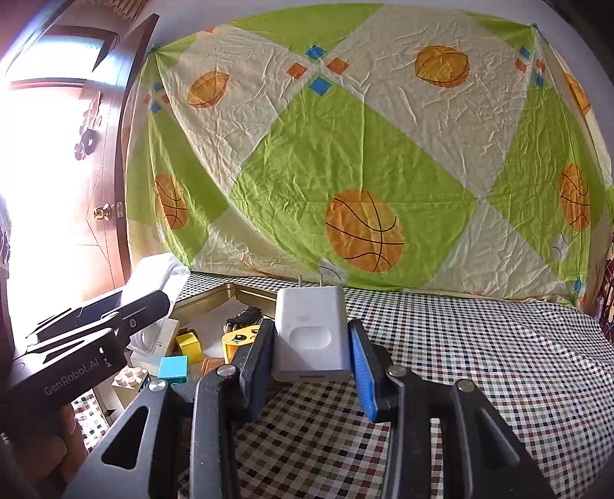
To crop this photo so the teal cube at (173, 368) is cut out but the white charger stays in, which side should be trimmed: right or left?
left

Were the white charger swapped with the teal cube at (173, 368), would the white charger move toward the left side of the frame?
yes

